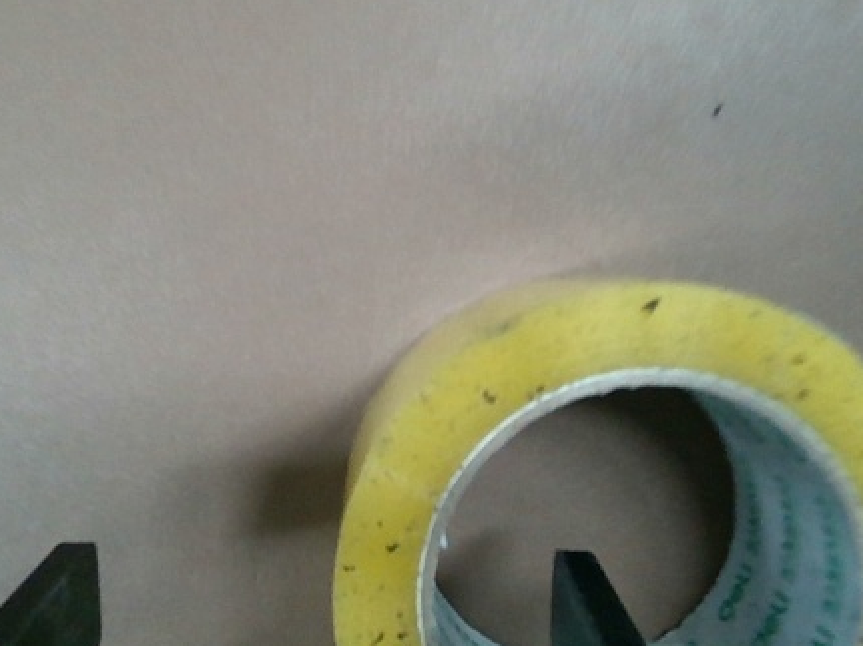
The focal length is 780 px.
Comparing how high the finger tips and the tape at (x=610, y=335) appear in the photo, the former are lower.
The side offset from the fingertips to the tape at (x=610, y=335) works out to 0.050 m right.
